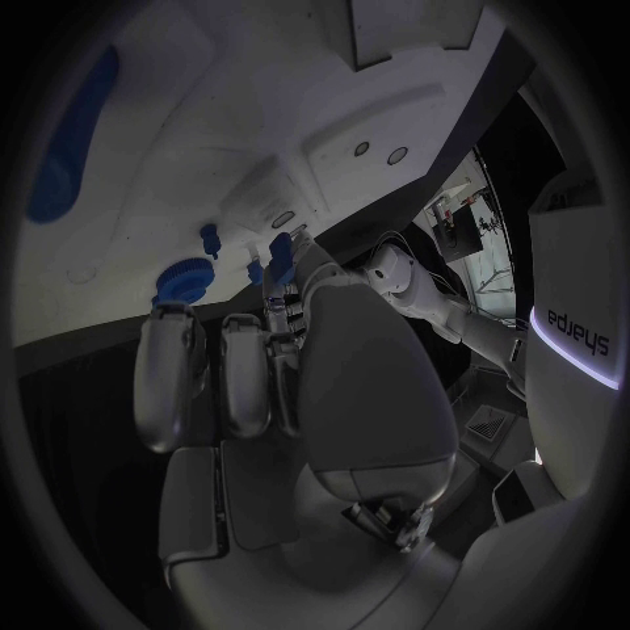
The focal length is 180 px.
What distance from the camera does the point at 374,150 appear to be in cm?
11.4

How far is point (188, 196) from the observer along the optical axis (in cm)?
8.2

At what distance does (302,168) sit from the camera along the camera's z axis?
112mm

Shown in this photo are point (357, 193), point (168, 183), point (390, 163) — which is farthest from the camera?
point (357, 193)

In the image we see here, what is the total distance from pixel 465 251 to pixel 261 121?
1.58 metres

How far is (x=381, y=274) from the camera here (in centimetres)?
34.2

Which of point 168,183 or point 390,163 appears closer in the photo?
point 168,183

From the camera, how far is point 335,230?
0.28 metres

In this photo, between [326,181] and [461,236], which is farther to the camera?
[461,236]

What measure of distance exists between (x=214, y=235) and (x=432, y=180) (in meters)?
0.35

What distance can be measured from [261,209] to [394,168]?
0.14 meters

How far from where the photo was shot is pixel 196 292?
6.44 inches

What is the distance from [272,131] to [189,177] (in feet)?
0.17

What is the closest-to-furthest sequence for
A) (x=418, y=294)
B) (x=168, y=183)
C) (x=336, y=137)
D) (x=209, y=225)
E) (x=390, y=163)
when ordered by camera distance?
(x=168, y=183) → (x=336, y=137) → (x=209, y=225) → (x=390, y=163) → (x=418, y=294)

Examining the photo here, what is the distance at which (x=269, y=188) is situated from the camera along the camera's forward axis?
0.11 m

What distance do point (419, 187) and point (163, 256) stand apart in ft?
1.21

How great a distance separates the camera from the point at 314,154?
0.10 m

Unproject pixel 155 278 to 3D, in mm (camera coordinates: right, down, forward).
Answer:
(-145, -27, 125)

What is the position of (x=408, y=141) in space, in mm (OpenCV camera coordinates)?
(88, -124, 113)

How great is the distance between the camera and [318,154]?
0.329ft

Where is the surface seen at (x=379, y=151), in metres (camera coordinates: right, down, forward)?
(0.059, -0.111, 0.118)

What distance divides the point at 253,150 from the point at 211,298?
0.756 feet

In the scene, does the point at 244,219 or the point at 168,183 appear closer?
the point at 168,183
